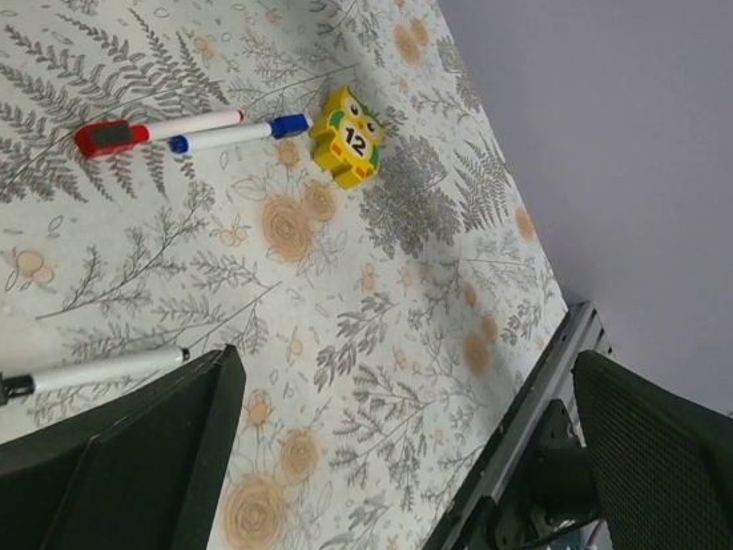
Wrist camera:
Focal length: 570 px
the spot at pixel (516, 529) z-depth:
46.3cm
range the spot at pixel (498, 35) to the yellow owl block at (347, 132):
36.3cm
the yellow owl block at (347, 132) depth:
42.2cm
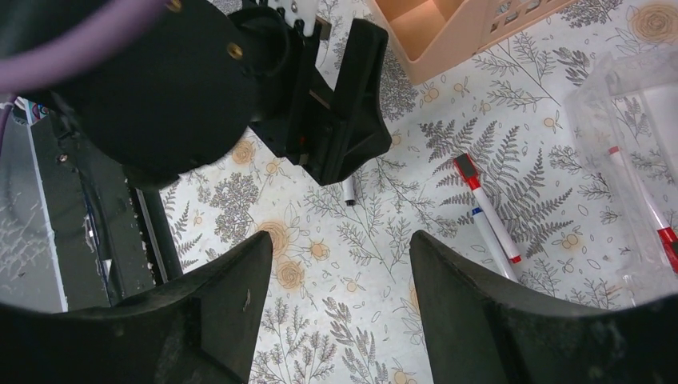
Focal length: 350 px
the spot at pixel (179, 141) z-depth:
11.1cm
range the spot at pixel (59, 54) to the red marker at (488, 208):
29.9cm
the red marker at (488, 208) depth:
30.4cm
